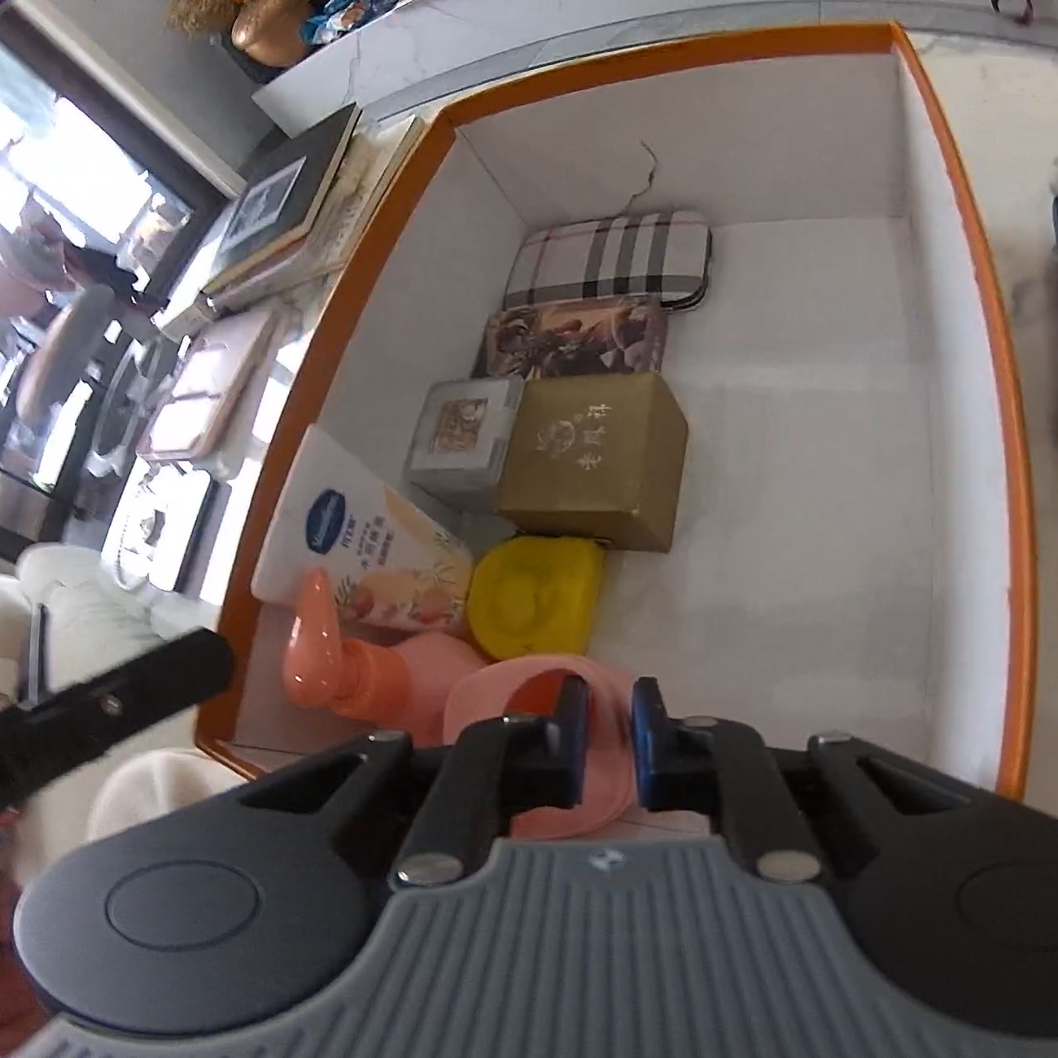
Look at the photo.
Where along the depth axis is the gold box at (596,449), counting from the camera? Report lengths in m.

~0.210 m

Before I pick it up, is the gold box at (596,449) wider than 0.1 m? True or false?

False

